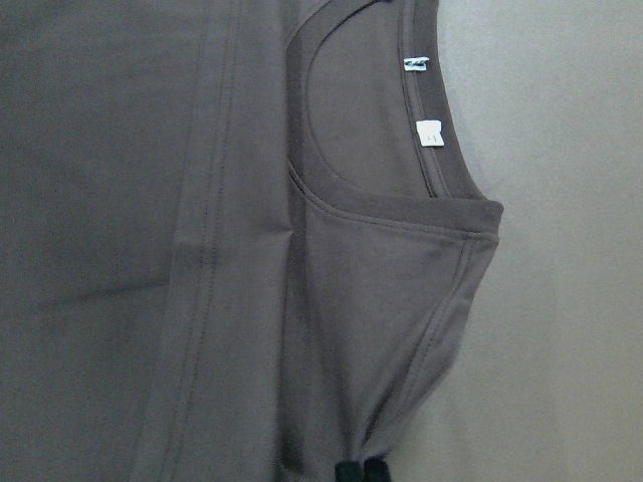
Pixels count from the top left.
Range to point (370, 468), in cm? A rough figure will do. about 17 centimeters
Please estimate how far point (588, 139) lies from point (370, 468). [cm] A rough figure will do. about 22 centimeters
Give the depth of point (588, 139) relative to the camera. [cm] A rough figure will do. about 27 centimeters
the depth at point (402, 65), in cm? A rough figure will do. about 28 centimeters
